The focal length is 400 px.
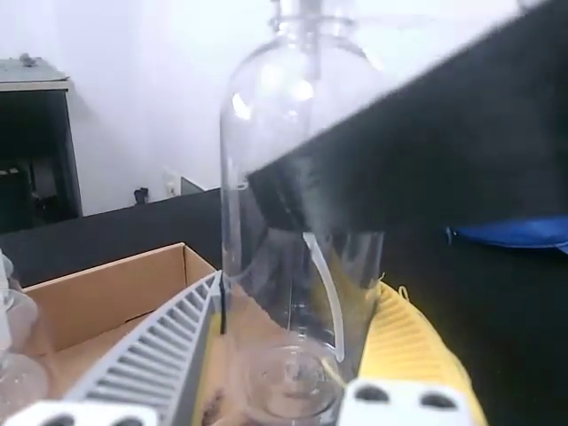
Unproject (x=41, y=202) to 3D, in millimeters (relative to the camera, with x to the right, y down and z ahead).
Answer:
(-857, -19, 1495)

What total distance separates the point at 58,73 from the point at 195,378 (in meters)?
1.562

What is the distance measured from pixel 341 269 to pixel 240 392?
0.157 ft

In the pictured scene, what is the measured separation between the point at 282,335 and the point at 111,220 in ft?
1.392

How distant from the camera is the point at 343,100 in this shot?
0.089 metres

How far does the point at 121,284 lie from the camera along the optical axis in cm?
30.9

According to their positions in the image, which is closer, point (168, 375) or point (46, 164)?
point (168, 375)

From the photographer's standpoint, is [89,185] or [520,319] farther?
[89,185]

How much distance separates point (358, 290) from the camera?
0.105m

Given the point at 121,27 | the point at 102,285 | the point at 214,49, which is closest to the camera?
the point at 102,285

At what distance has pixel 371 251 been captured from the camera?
10.4cm

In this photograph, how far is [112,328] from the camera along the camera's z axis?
307mm

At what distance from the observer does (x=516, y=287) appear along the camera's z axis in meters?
0.403

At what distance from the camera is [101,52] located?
142.0cm

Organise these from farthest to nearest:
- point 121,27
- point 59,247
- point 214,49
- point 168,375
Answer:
point 121,27
point 214,49
point 59,247
point 168,375

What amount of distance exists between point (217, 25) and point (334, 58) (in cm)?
104.1

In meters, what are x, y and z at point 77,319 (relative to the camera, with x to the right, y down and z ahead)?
(-0.140, 0.079, 0.290)

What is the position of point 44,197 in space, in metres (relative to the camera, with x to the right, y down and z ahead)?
(-0.845, -0.039, 1.496)

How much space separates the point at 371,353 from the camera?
9.2cm

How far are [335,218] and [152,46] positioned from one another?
1354mm

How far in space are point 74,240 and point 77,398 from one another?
399 millimetres

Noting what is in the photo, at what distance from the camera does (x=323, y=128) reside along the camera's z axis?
89 millimetres

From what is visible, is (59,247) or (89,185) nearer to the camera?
(59,247)
